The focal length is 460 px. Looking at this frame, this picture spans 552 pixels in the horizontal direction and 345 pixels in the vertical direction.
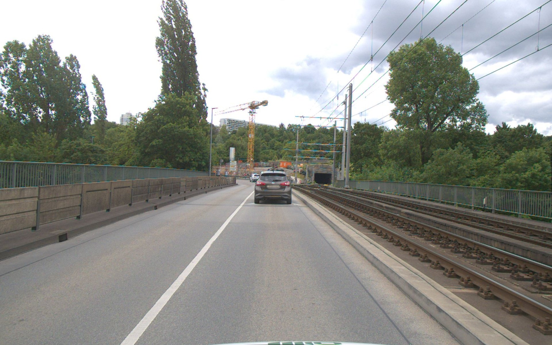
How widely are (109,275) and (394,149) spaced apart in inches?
2966

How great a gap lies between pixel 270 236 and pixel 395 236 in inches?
115

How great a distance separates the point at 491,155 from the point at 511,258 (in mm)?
61617

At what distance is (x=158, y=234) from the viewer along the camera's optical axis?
35.3ft

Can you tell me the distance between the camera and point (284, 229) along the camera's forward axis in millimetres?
12009

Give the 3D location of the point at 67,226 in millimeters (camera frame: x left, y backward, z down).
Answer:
(4587, -10025, 1173)

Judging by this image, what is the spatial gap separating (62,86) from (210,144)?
27482mm

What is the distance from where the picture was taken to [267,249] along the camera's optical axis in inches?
356

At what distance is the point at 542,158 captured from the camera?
2374 inches

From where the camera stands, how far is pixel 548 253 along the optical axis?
8.58 metres

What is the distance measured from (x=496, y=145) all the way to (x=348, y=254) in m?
78.8

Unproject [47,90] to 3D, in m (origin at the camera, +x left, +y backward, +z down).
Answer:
(33.21, -66.09, -10.73)

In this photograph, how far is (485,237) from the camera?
36.4 feet

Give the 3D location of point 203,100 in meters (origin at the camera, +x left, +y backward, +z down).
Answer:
(11.94, -71.58, -10.19)

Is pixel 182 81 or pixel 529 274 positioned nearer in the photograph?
pixel 529 274

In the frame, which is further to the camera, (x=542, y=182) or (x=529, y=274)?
(x=542, y=182)

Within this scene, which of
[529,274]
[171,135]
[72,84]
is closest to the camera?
[529,274]

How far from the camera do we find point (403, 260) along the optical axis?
7.43 m

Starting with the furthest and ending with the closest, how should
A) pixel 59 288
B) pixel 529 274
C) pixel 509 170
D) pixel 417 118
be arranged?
pixel 417 118 → pixel 509 170 → pixel 529 274 → pixel 59 288

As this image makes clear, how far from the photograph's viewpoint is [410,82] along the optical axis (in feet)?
260

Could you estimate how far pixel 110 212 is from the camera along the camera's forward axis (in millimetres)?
13134

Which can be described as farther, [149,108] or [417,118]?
[417,118]

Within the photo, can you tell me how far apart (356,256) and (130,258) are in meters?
3.97
